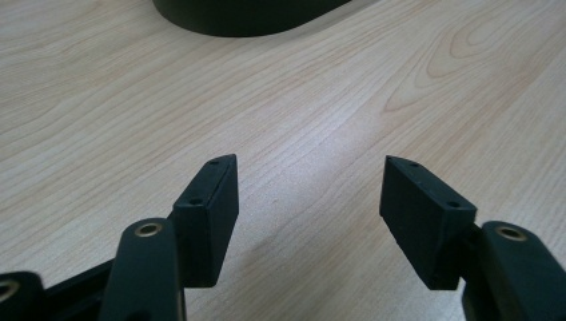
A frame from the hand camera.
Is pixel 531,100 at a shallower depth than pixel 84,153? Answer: No
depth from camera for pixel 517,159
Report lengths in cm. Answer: 14.9cm
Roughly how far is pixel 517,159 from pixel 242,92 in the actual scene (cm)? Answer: 15.3cm
